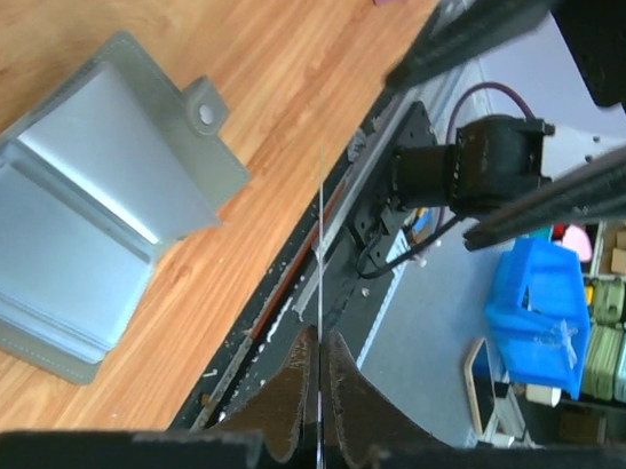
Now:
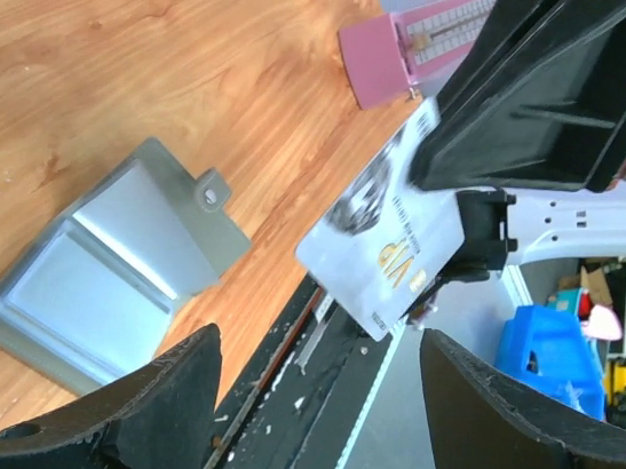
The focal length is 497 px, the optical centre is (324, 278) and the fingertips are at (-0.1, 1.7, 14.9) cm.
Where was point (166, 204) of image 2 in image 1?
[147, 124]
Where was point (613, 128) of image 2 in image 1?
out of view
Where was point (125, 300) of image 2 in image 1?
[93, 248]
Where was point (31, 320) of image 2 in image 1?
out of view
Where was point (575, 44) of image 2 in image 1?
out of view
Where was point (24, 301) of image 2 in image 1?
out of view
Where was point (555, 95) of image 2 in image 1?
out of view
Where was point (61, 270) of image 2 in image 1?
[5, 213]
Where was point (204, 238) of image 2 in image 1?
[197, 168]
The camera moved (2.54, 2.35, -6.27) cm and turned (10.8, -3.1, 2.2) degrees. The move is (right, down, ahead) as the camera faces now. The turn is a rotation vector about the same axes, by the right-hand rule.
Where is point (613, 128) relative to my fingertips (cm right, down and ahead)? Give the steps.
Same point in image 1: out of view, so can't triangulate
Depth ≈ 16.3 cm
Right of the camera = (x - centre x) × depth / focal length = (613 - 324) × 16.3 / 497 = 9.5 cm
Down from the camera = (y - centre y) × depth / focal length = (128 - 278) × 16.3 / 497 = -4.9 cm
Offset = (right, down, depth) - fingertips = (9.5, -4.9, 16.3) - (-0.1, 1.7, 14.9) = (9.6, -6.6, 1.4) cm
Would closing now pinch that exact spot? no
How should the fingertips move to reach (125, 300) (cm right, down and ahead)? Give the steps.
Same point in image 1: (93, 248)
Lens distortion: small
With the camera's turn undone = (93, 248) rotated by (-10.8, 3.1, -2.2) degrees = (124, 350)
Shift in y = 350 - 300 = 50 px
Pixels from centre = 350 - 278 = 72 px
Depth = (focal length × move down - pixels from centre × move ahead) / shift = (497 × 2.35 - 72 × (-6.27)) / 50 = (1167.95 - (-451.44)) / 50 = 1619.39 / 50 = 32.4 cm
Right of the camera = (x - centre x) × depth / focal length = (125 - 324) × 32.4 / 497 = -13.0 cm
Down from the camera = (y - centre y) × depth / focal length = (300 - 278) × 32.4 / 497 = 1.4 cm
Offset = (right, down, depth) - fingertips = (-13.0, 1.4, 32.4) - (-0.1, 1.7, 14.9) = (-12.9, -0.3, 17.5) cm
Would closing now pinch that exact spot? no
